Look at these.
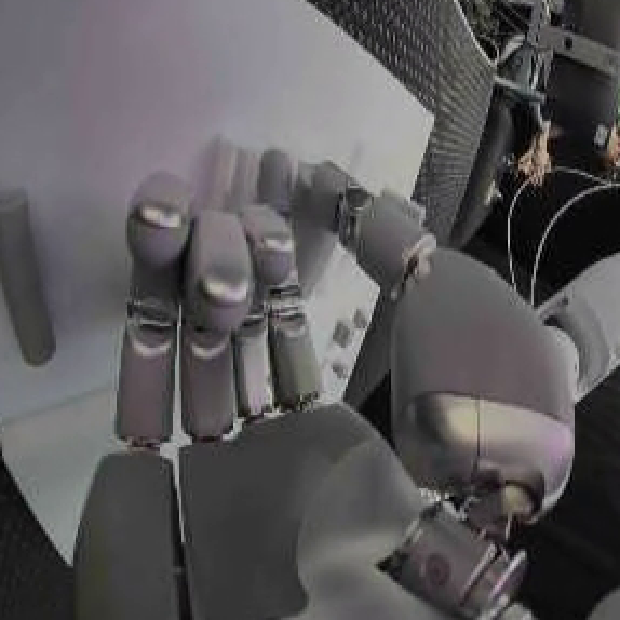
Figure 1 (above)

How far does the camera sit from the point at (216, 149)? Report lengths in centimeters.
12.2 cm
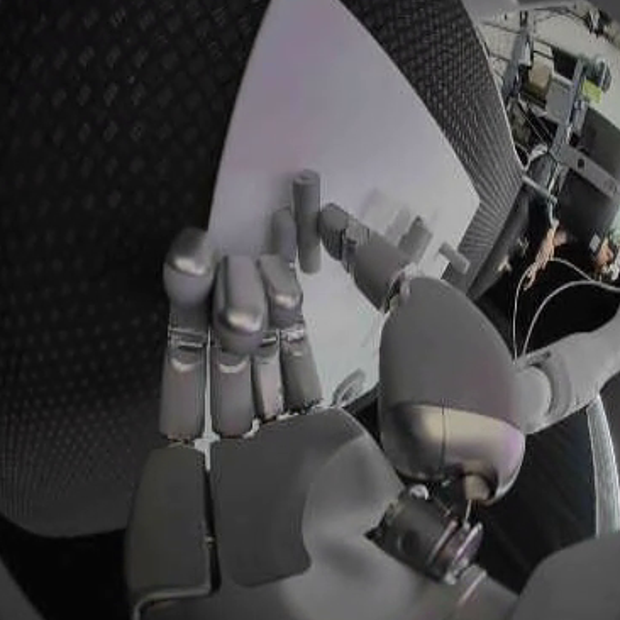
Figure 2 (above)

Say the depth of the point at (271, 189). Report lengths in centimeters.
11.7 cm
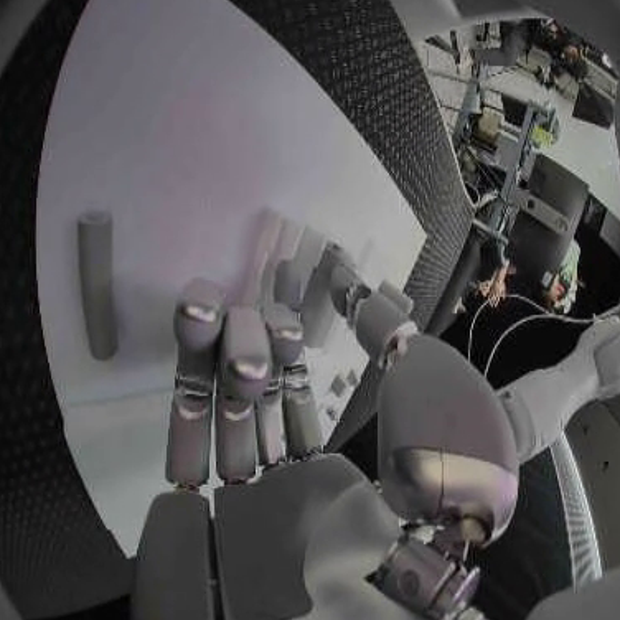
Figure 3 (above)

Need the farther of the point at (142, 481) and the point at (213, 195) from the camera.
The point at (142, 481)
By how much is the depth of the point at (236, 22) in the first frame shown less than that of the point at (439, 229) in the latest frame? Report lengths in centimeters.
27.1 cm
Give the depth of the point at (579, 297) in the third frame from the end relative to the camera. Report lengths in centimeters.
28.2 cm
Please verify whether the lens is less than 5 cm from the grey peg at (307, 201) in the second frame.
No
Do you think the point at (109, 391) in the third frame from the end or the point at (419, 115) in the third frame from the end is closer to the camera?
The point at (109, 391) in the third frame from the end
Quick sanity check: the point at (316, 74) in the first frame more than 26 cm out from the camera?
No
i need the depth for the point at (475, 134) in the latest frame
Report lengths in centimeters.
88.3 cm
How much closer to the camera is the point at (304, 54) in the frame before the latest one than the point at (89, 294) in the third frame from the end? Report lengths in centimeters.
2.6 cm
